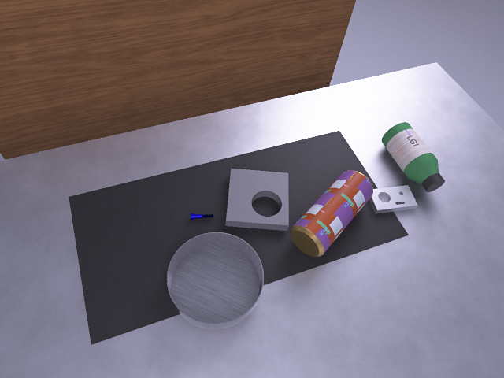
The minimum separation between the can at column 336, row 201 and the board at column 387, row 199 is 11 millimetres.
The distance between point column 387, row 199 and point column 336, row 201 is 118 millimetres.
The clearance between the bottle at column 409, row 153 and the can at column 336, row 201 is 78 millimetres.
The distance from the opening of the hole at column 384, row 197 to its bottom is 7 millimetres.
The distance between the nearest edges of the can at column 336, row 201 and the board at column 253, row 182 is 9 millimetres.
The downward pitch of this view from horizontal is 55 degrees.
